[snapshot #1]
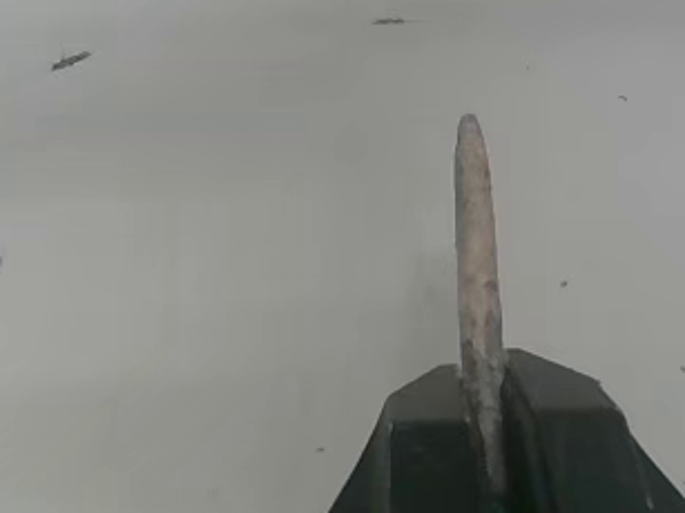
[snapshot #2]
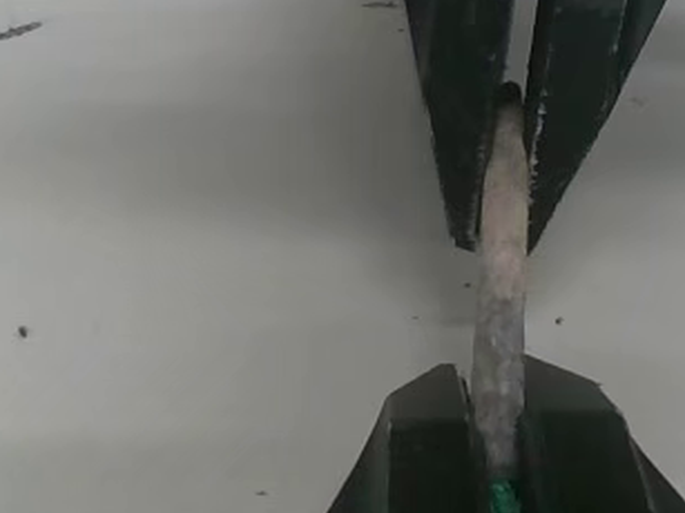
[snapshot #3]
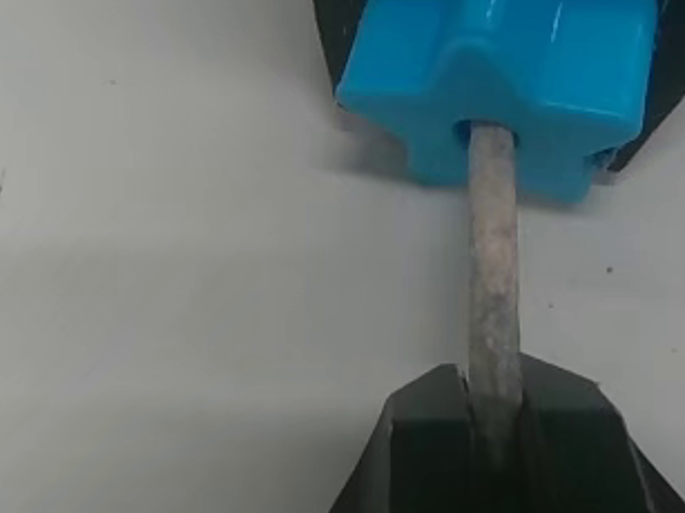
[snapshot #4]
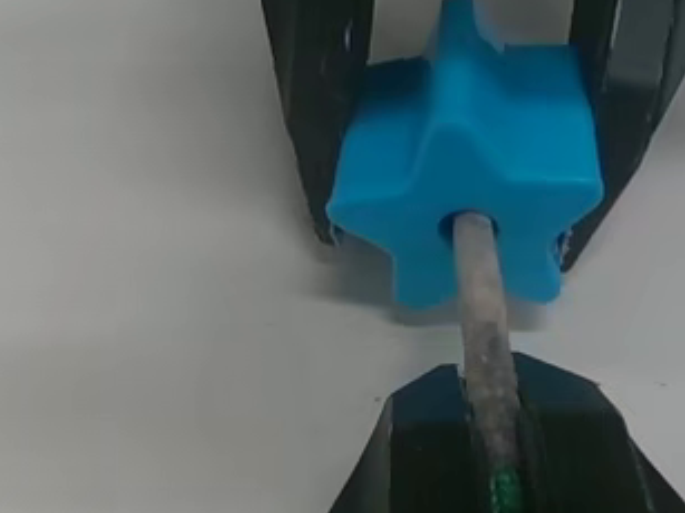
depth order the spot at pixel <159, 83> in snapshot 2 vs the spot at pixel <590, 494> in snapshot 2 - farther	spot at pixel <159, 83> in snapshot 2
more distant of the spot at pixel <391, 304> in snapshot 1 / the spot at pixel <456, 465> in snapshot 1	spot at pixel <391, 304> in snapshot 1
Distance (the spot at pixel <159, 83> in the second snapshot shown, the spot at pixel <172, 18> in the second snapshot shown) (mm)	16
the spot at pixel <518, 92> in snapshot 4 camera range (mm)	113
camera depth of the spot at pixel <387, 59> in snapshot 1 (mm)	167
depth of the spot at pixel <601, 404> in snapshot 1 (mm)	77
